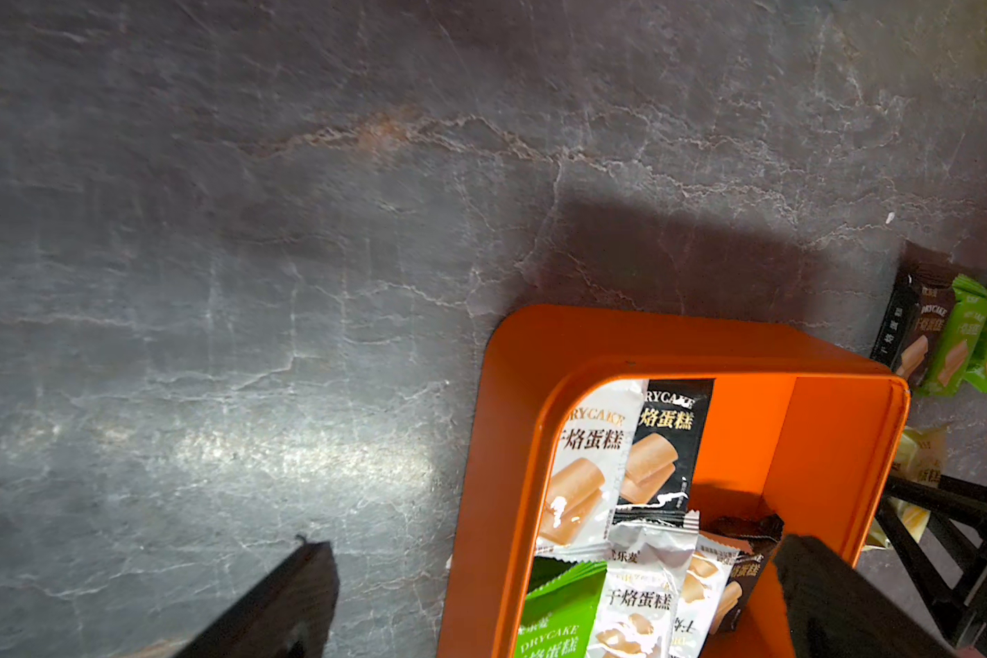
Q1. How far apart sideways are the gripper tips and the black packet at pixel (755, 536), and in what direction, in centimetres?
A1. right: 10.6

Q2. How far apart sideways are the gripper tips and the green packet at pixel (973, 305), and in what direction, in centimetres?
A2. right: 27.1

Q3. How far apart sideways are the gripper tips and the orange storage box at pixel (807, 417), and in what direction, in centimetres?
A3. right: 13.7

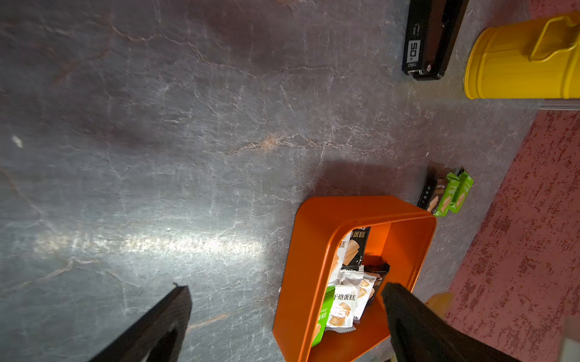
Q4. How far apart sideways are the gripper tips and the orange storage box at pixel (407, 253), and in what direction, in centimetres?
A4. right: 17.6

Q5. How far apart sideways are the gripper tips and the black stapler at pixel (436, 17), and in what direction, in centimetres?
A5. right: 14.5

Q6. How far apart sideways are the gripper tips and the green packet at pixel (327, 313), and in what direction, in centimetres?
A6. right: 4.7

